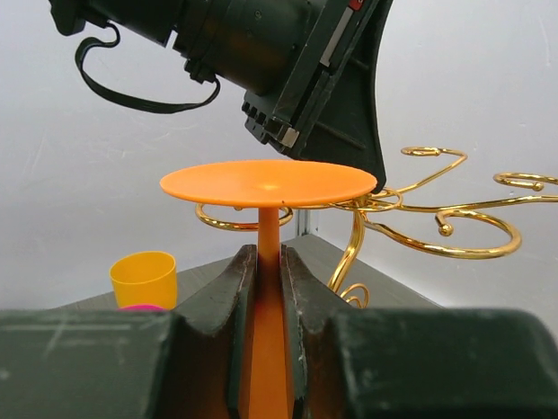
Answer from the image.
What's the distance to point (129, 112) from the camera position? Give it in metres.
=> Point (129, 112) sits about 0.667 metres away.
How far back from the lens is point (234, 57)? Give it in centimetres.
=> Estimated at 17.6 centimetres.
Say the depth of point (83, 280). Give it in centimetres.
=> That's 71.3 centimetres.
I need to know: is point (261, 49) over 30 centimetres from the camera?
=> no
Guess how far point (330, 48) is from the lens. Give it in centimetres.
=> Depth: 17.8 centimetres.
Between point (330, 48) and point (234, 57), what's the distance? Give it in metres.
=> Looks like 0.048 metres.
